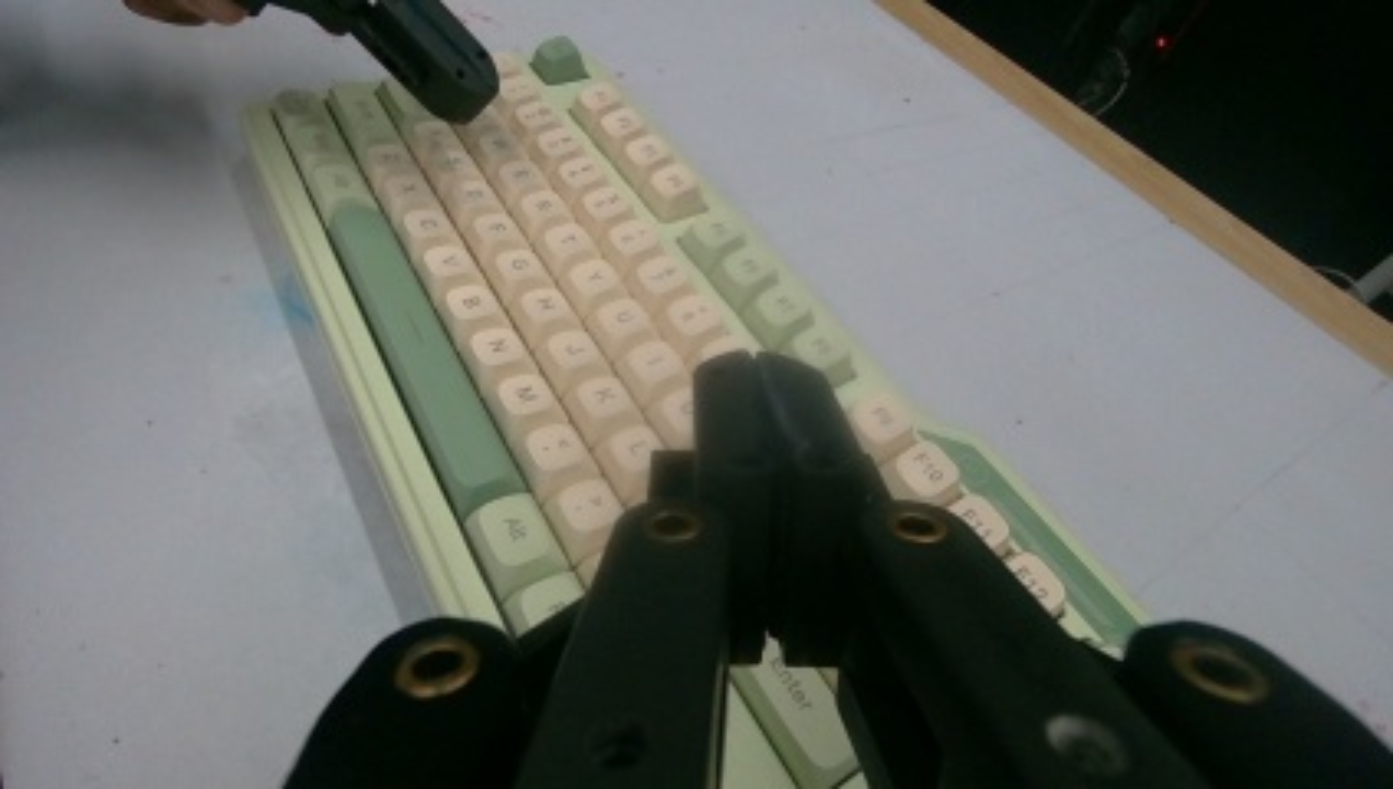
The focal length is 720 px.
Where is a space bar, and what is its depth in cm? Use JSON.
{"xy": [471, 461], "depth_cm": 17.9}
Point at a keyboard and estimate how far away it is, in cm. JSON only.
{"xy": [533, 271], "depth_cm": 22.2}
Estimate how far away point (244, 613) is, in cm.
17.2
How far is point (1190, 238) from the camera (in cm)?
37.4
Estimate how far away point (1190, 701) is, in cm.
5.4
